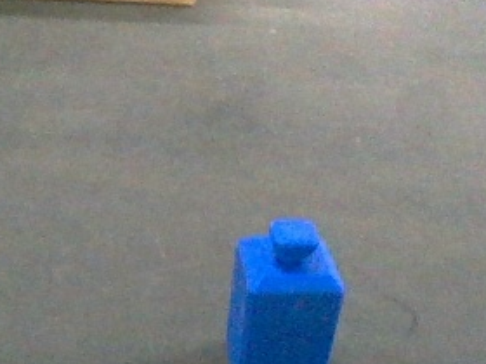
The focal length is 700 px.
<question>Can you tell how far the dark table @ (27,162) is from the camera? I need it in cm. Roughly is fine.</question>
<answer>I'd estimate 59 centimetres.</answer>
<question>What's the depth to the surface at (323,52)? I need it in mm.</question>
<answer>The surface at (323,52) sits about 981 millimetres away.</answer>
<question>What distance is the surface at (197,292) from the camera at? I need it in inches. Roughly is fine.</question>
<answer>Roughly 17 inches.</answer>
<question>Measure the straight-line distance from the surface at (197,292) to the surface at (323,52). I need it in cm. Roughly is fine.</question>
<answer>My estimate is 61 centimetres.</answer>
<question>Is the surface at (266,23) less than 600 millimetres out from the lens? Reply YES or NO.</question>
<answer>NO</answer>
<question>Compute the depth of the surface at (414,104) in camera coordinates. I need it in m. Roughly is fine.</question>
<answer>The surface at (414,104) sits about 0.81 metres away.</answer>
